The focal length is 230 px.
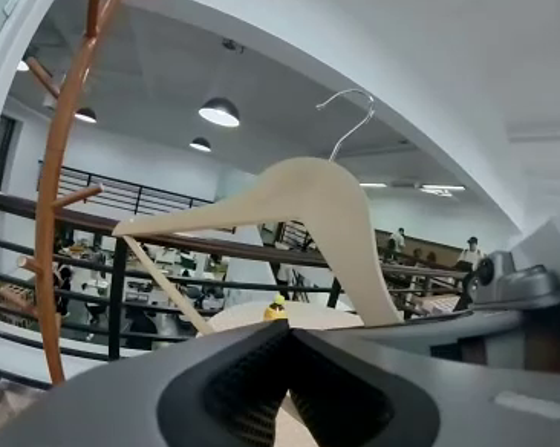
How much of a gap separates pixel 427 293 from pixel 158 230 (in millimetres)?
2779

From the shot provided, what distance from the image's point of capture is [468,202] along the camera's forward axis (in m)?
5.376

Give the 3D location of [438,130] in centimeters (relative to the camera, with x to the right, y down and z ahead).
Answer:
(150.5, -87.5, 181.9)

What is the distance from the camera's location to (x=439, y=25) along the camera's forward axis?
5.018 ft

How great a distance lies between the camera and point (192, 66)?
379.2cm

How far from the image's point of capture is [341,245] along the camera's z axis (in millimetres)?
138

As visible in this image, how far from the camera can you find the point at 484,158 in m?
2.474

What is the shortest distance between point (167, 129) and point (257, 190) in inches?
267.62

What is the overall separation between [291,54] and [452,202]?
22.101ft

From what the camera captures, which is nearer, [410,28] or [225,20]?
[225,20]

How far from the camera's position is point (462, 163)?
2.095m

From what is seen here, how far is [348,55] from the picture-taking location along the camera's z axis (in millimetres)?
1294

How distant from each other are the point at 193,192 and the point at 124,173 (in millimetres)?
2062

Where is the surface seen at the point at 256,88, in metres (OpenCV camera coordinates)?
(-0.500, -2.732, 4.217)

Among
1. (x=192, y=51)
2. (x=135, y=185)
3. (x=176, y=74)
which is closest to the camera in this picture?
(x=192, y=51)

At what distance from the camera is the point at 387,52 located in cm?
147.6

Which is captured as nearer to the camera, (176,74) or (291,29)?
(291,29)
